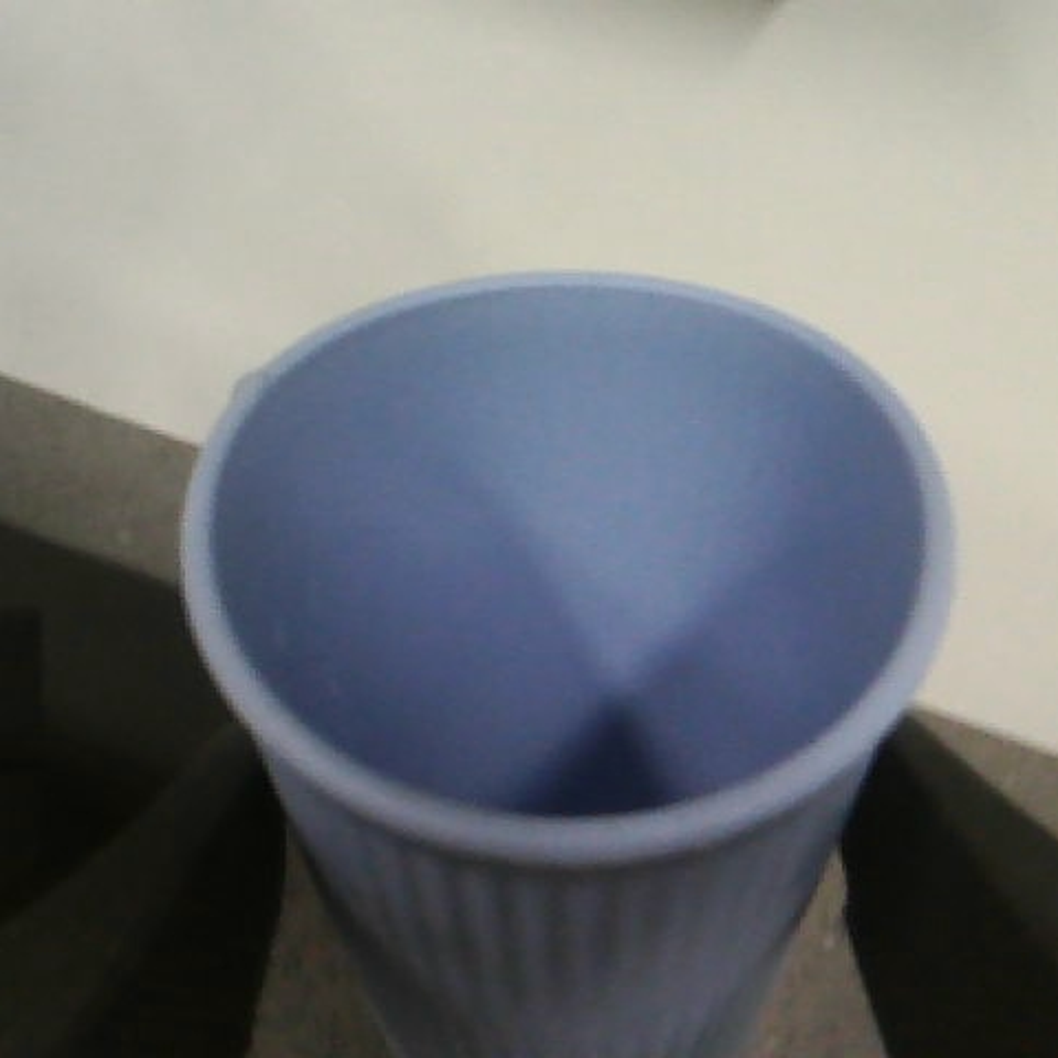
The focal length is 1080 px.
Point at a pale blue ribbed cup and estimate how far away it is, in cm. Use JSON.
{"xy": [563, 574], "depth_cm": 15.9}
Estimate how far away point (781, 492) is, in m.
0.138
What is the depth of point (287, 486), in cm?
12.8
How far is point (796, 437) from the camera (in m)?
0.133
